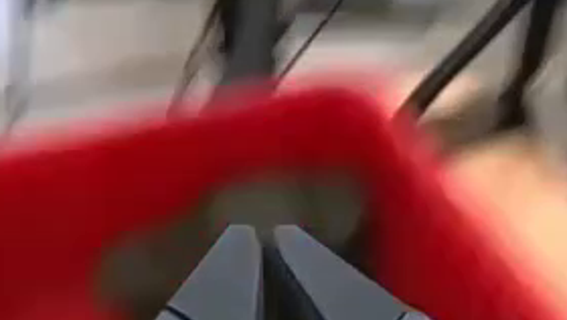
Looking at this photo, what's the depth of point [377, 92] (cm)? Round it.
It's 66 centimeters away.

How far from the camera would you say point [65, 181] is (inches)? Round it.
25 inches from the camera.

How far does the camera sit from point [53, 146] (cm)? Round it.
It's 61 centimeters away.

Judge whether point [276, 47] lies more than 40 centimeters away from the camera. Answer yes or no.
Yes.

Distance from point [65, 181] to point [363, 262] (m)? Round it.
approx 0.31 meters

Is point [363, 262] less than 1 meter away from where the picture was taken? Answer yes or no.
Yes.

